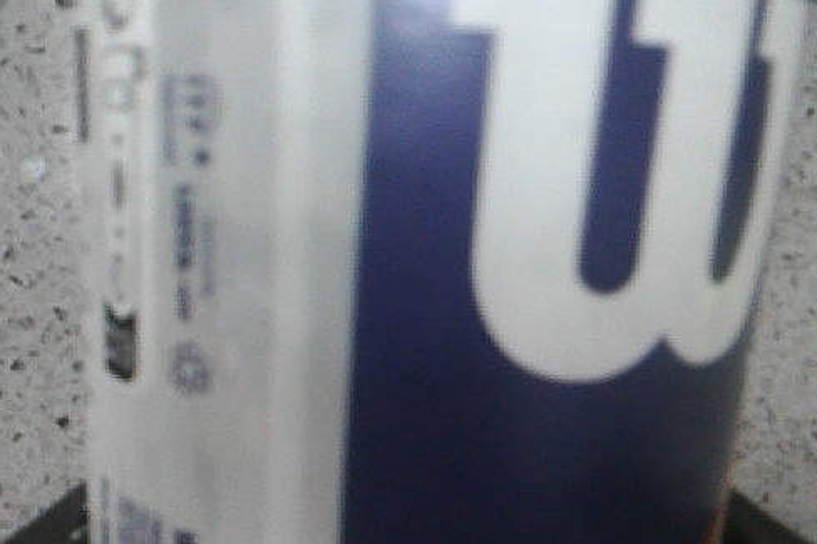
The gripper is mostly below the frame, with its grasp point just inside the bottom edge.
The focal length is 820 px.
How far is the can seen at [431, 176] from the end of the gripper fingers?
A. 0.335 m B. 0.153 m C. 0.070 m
C
